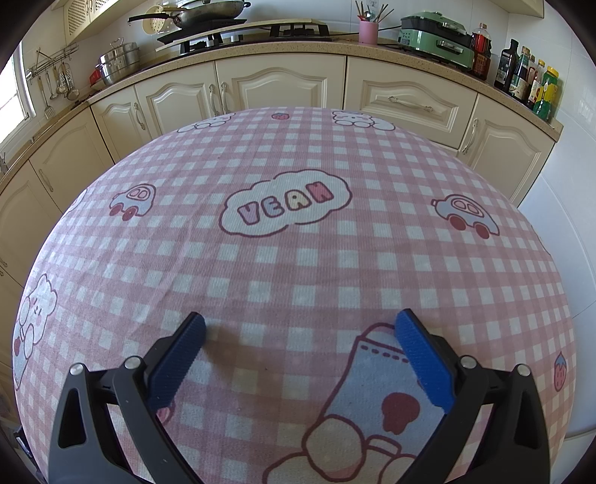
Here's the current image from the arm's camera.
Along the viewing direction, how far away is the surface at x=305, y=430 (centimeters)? 7.7 centimeters
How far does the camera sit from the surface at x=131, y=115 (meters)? 0.707 meters
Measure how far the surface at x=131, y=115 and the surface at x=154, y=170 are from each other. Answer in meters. 0.908 meters
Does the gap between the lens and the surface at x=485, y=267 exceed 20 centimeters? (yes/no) no
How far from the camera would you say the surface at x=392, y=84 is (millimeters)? 499 millimeters
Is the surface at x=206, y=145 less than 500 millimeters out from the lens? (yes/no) yes
